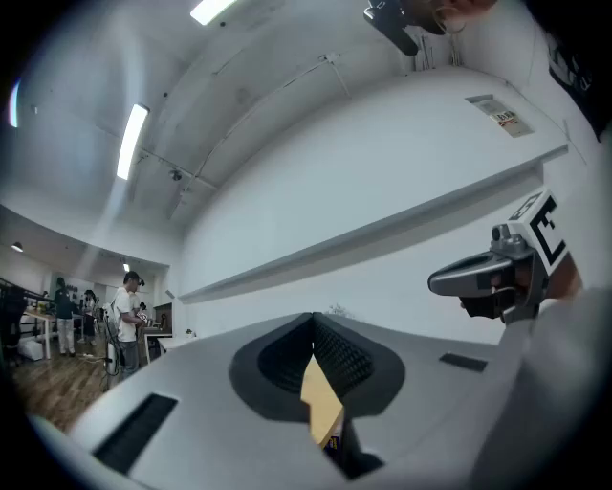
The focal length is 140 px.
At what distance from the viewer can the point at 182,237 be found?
2724 mm

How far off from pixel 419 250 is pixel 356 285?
42.7 centimetres

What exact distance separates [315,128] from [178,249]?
349.3cm

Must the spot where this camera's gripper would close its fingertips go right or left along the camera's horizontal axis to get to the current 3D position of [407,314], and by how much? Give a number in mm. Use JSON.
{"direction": "right", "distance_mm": 535}

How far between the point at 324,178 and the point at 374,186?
374 mm

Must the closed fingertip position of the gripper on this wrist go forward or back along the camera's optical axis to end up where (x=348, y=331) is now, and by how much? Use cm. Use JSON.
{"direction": "back", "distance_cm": 3.2}

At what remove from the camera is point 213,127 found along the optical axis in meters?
1.347

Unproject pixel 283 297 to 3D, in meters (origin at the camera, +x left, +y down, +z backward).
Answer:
(0.195, 0.421, -1.097)

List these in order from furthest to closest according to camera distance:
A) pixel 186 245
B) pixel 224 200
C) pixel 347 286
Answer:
pixel 186 245 → pixel 224 200 → pixel 347 286

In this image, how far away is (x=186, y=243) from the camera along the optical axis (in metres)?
2.431

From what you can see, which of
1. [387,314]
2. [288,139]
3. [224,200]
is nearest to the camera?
[387,314]

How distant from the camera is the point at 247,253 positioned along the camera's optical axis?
122.2cm

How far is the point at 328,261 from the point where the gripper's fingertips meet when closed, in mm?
887

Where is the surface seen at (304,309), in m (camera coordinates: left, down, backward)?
(0.025, 0.469, -0.978)

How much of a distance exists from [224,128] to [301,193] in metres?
1.532

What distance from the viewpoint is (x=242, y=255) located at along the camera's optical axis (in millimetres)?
1255

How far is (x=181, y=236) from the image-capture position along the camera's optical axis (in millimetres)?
2708

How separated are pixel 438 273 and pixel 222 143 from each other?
2240 mm

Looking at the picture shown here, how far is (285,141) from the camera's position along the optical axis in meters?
1.459

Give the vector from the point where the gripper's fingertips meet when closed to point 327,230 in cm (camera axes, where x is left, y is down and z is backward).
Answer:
(-11.0, -13.8, -75.8)

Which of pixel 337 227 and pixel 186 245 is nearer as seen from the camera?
pixel 337 227

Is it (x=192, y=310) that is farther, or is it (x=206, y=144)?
(x=192, y=310)

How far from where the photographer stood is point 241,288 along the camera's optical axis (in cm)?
139.5

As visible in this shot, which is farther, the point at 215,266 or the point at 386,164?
the point at 215,266

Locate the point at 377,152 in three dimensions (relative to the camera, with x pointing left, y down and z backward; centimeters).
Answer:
(-46.7, -62.0, -82.7)

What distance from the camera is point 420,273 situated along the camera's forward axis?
2.209ft

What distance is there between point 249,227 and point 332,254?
834 millimetres
